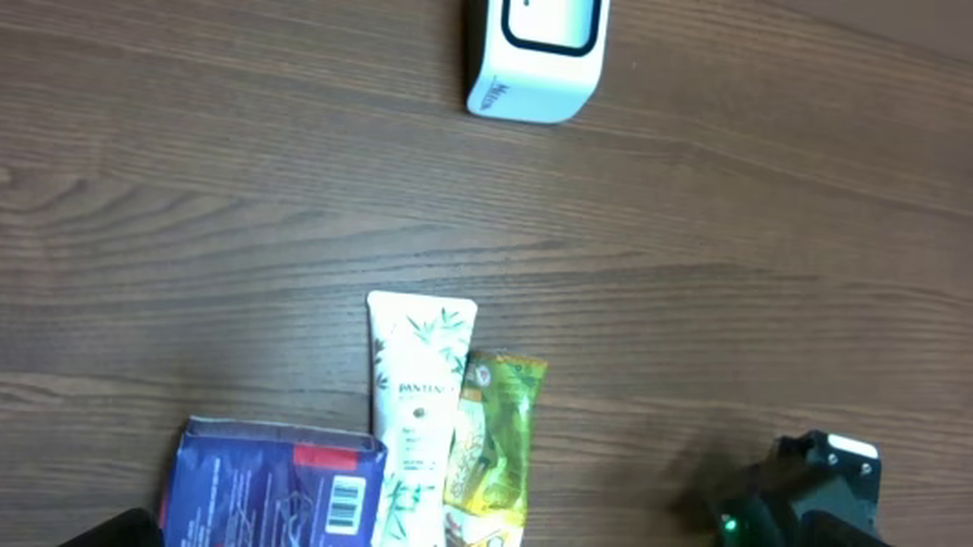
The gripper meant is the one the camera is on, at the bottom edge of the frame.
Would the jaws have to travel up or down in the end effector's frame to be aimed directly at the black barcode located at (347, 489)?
down
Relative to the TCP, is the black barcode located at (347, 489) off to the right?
No.
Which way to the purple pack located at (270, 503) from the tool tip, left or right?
left
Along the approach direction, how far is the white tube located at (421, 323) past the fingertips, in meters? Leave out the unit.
0.302
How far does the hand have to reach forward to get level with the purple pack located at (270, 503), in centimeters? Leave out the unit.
18.8
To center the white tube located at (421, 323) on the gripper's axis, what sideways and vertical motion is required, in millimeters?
32 to the left and 104 down
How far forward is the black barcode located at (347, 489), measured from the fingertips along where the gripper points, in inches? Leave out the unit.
8.0
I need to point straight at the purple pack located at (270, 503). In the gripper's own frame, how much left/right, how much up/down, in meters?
0.111 to the left and 0.162 down
